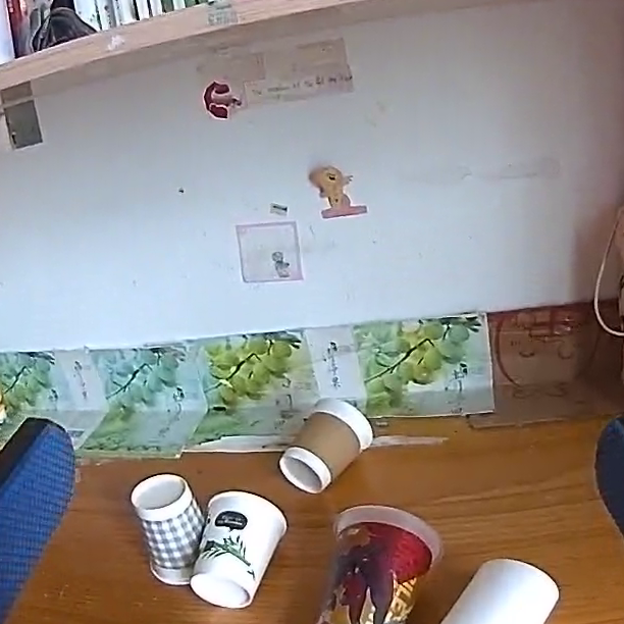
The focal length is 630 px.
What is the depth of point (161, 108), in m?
0.678
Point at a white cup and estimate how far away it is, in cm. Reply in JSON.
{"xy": [494, 608], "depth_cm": 35.8}
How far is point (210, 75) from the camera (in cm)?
65.9
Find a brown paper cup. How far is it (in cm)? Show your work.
Pixel: (325, 442)
Edges: (302, 424), (346, 468)
Apparent size = sqrt((346 - 302)^2 + (468 - 424)^2) = 62 px
True size: about 6.2 cm
Depth = focal length * true size / apparent size = 630 * 6.2 / 62 = 63.0 cm
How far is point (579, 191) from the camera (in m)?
0.639
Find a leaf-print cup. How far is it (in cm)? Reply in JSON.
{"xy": [234, 547], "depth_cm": 45.7}
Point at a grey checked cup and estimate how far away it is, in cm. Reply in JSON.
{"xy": [167, 525], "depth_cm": 47.6}
